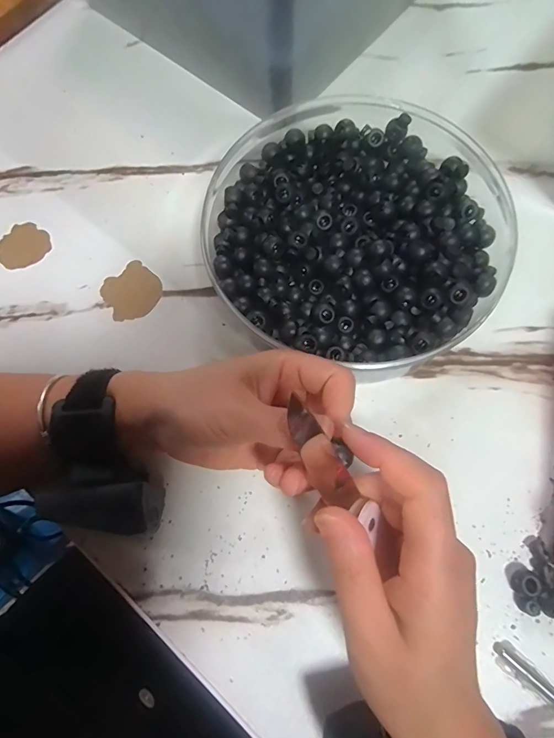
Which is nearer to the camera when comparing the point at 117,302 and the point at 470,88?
the point at 117,302

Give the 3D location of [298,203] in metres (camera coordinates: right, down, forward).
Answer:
(0.016, -0.121, 0.303)

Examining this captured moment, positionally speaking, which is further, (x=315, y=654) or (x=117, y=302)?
(x=117, y=302)

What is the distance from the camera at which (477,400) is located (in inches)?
11.38

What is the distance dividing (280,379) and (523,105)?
338 millimetres

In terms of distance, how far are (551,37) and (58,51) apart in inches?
18.01

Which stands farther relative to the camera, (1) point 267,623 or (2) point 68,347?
(2) point 68,347

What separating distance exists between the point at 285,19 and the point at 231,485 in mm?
306

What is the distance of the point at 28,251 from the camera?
1.086 feet

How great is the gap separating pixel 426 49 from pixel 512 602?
446mm

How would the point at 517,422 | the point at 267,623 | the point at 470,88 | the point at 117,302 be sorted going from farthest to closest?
the point at 470,88 > the point at 117,302 > the point at 517,422 > the point at 267,623

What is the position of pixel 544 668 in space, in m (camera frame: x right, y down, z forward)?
(0.156, 0.175, 0.242)

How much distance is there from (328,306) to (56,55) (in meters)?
0.372

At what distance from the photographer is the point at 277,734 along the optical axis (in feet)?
0.775

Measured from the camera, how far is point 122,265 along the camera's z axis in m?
0.325

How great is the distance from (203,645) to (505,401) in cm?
25.2

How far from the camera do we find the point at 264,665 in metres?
0.248

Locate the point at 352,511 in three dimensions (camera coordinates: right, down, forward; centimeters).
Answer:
(3.5, 6.6, 19.2)

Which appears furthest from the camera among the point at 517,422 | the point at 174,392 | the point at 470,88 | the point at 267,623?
the point at 470,88

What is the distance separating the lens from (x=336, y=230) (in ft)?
0.966

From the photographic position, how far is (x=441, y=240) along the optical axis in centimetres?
27.6

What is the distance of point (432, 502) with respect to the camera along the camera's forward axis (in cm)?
16.2

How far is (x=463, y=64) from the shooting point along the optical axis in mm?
369
